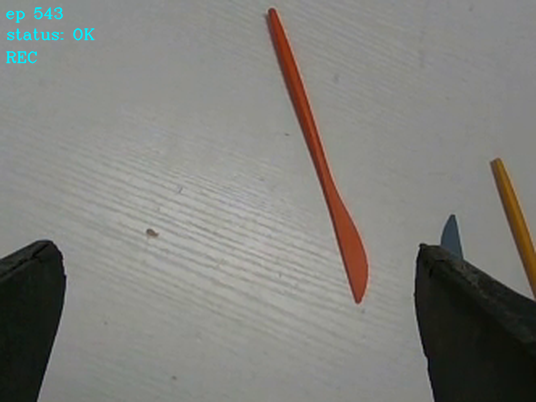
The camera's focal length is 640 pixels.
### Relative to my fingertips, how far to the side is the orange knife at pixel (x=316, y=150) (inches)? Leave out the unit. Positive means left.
-1.6

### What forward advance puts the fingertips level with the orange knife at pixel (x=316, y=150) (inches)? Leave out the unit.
7.1

